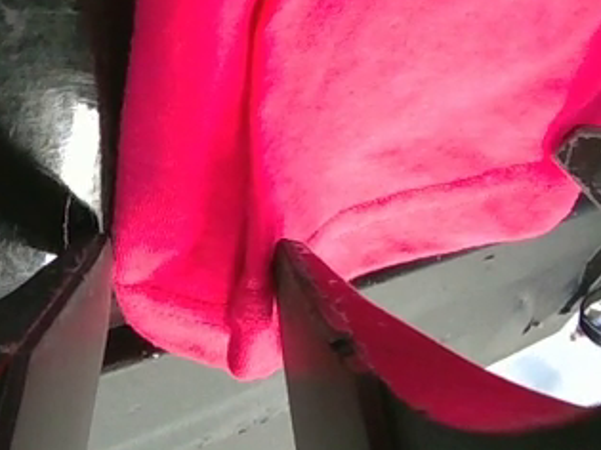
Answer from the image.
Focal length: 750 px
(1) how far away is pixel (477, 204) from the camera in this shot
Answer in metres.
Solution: approximately 0.208m
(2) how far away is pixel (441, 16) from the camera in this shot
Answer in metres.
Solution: approximately 0.150m
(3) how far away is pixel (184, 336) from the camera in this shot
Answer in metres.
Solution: approximately 0.159m
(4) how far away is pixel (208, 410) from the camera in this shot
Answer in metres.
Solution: approximately 0.238m
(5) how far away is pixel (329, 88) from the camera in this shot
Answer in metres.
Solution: approximately 0.142m
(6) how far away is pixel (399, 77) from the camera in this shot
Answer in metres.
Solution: approximately 0.155m
